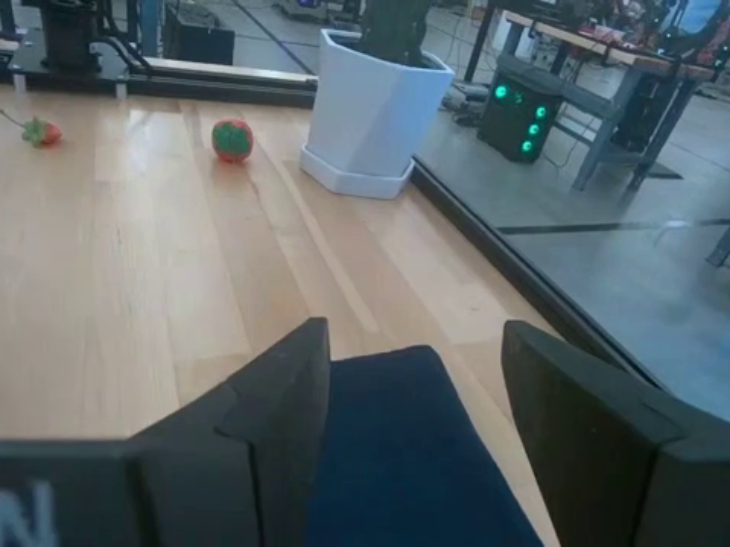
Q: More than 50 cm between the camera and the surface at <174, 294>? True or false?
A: false
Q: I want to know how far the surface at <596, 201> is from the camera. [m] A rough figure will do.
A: around 3.01 m
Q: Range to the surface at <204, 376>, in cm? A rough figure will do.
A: around 29 cm
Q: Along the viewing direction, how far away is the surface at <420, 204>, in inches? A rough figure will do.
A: around 22 in
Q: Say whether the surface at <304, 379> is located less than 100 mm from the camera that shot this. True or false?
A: true
